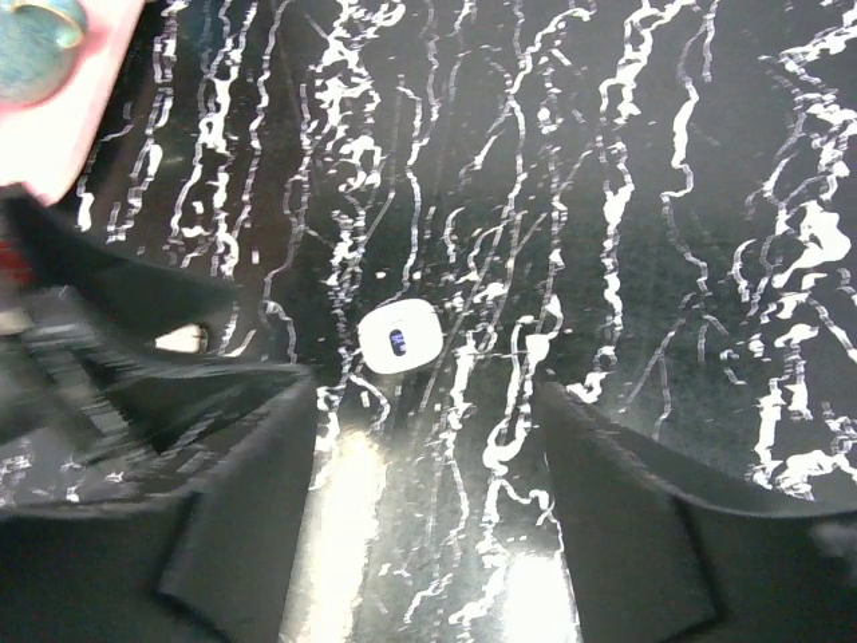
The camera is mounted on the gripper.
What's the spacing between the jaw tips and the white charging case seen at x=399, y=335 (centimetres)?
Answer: About 20 cm.
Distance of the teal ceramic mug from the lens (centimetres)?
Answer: About 39 cm.
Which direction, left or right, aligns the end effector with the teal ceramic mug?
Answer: Left.
